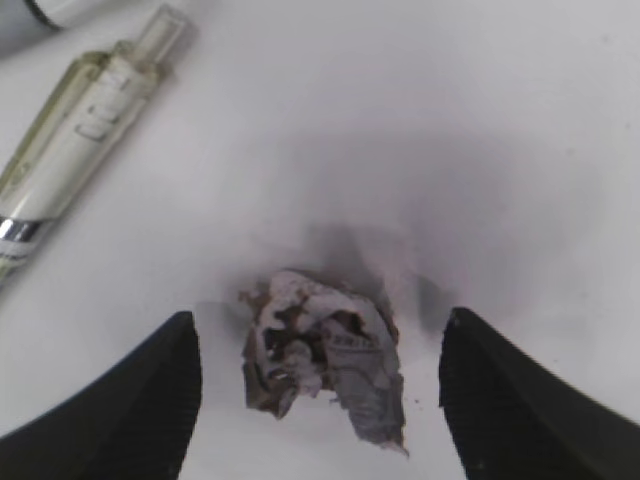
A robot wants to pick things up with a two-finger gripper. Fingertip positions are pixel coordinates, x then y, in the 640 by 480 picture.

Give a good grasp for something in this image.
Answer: [[198, 322], [440, 329]]

